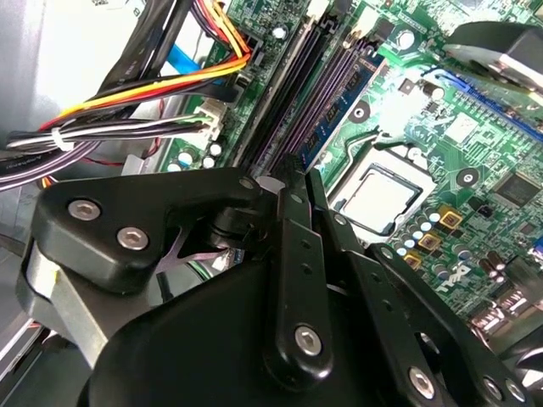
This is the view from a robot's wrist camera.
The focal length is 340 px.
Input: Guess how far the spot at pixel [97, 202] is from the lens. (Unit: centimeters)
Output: 7.9 cm
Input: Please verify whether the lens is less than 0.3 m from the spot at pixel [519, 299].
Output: yes
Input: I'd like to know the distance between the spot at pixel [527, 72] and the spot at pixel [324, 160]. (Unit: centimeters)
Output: 10.3 cm
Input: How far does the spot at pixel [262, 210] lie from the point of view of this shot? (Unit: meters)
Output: 0.119 m
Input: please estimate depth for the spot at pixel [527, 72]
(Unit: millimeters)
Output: 97 mm
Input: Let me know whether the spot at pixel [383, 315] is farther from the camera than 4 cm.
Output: yes
